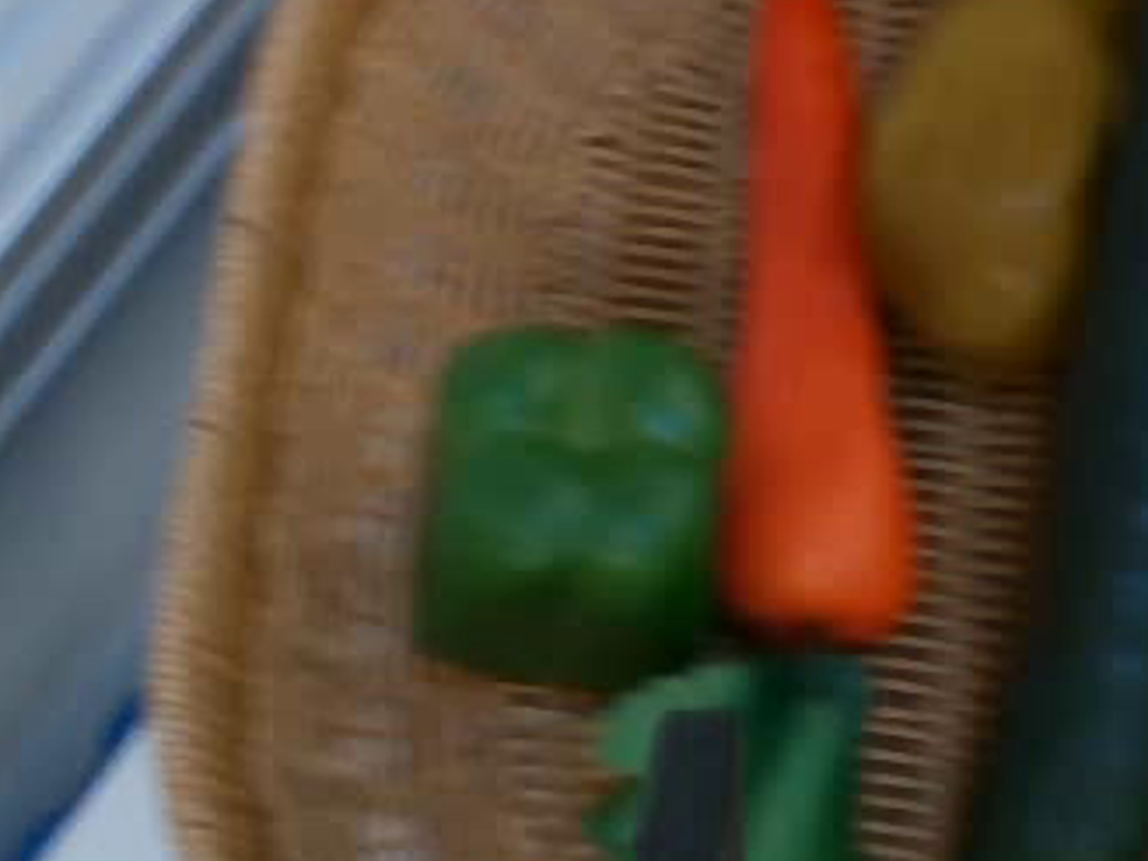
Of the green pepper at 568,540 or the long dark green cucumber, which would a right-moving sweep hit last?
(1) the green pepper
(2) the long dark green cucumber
(2)
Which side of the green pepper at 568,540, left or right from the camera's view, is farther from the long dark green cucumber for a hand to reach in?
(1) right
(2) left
(2)
